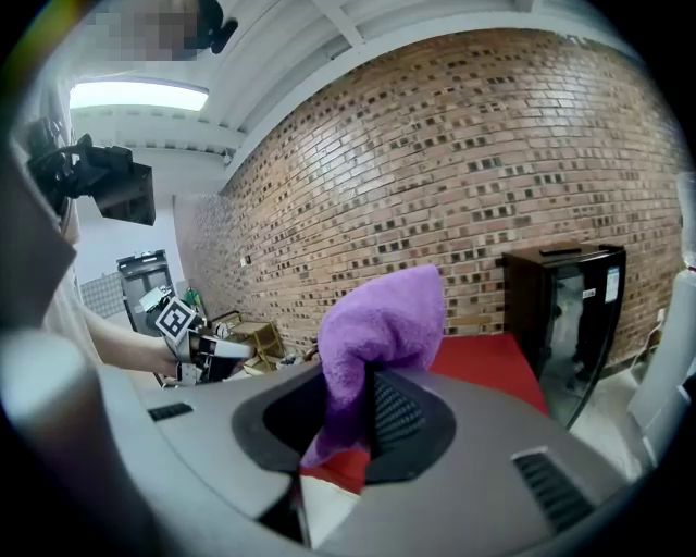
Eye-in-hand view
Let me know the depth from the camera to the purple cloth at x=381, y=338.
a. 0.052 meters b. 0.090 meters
b
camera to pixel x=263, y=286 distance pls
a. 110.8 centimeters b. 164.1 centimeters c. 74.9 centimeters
b
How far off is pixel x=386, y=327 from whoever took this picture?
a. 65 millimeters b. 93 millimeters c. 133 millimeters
b
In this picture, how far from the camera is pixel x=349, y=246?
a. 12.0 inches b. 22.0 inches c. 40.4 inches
c
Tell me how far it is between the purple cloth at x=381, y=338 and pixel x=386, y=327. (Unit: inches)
0.3 inches
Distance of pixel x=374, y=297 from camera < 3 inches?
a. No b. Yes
a
